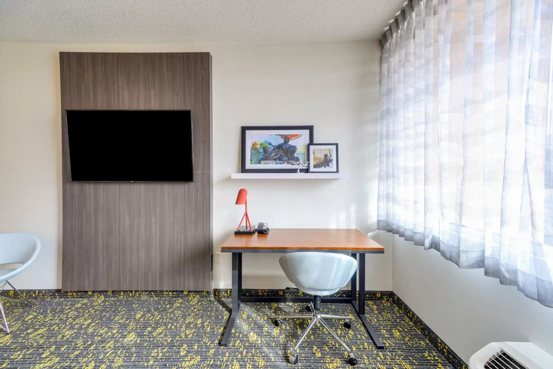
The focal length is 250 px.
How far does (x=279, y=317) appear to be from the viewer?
2156 millimetres

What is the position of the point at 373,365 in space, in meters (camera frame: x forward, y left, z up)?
(1.73, -0.67, -1.26)

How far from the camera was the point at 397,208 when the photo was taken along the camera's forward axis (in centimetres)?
229

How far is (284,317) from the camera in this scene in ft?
6.88

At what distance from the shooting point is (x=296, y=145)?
2693 mm

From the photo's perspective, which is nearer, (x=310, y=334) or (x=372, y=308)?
(x=310, y=334)

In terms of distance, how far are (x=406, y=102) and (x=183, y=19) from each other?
218 cm

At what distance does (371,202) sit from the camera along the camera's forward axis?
2.71m

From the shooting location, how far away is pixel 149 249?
105 inches

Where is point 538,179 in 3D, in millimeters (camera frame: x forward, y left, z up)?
(1085, -1147, 21)

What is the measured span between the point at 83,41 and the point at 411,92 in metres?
3.37

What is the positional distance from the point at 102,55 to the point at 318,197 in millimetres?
2771

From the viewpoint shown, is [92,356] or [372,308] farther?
[372,308]

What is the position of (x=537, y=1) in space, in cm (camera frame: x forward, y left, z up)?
(106, -112, 78)

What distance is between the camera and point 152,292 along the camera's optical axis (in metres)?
2.69

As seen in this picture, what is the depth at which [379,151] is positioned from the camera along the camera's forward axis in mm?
2654

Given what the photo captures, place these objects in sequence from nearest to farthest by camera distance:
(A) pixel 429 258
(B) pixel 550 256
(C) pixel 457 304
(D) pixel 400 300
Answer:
(B) pixel 550 256 → (C) pixel 457 304 → (A) pixel 429 258 → (D) pixel 400 300

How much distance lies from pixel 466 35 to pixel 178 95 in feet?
8.13

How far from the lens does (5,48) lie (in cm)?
270

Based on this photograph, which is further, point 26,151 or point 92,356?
point 26,151

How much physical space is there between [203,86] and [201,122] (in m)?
0.39

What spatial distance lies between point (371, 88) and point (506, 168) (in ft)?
5.85

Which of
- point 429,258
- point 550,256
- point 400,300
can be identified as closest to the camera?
point 550,256
